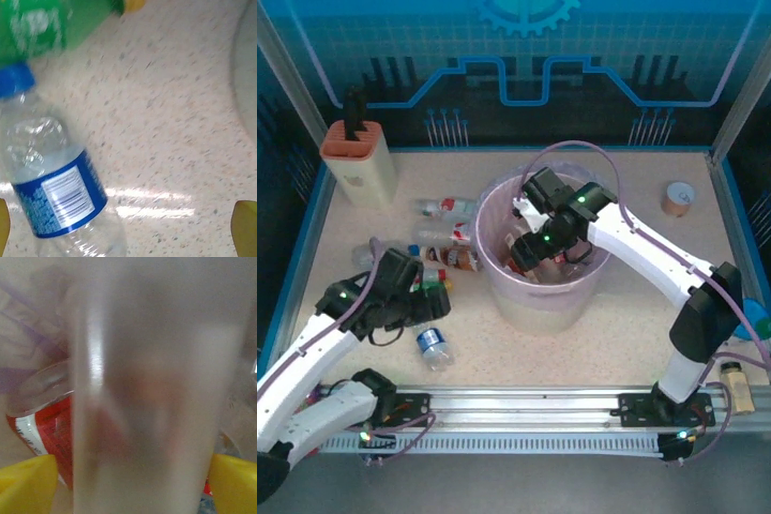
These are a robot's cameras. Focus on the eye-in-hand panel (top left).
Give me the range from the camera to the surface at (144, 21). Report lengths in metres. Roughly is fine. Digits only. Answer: 0.23
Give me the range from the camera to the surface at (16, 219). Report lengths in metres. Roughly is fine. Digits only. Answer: 0.22
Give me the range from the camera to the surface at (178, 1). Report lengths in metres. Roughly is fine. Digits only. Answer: 0.23
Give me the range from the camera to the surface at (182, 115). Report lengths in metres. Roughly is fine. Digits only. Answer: 0.25
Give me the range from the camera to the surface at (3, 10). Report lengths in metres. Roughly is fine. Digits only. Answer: 0.14
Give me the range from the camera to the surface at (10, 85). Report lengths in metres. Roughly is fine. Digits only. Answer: 0.17
